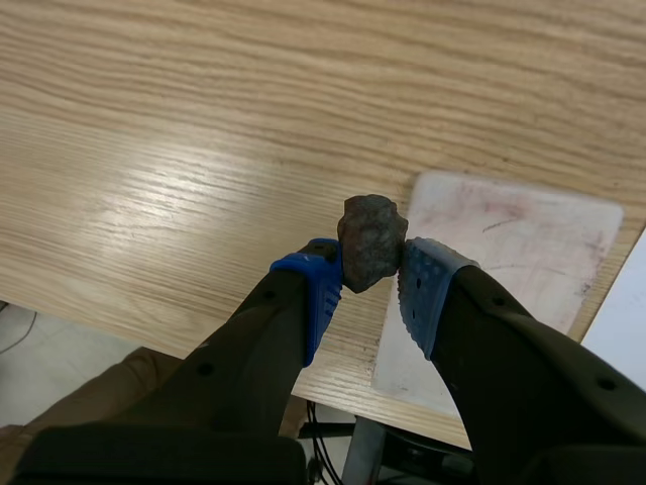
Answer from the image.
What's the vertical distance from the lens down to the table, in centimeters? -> ~13.5cm
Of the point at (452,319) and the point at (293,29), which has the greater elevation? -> the point at (452,319)
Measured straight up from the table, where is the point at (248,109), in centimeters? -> ~0.0cm
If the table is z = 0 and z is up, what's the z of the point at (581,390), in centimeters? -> ~7.7cm
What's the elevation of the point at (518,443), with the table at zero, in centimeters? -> ~7.2cm
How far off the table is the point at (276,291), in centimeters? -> ~5.4cm
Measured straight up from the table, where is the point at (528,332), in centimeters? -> ~6.1cm
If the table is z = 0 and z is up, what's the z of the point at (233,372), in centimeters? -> ~8.6cm
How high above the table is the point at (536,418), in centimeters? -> ~7.3cm
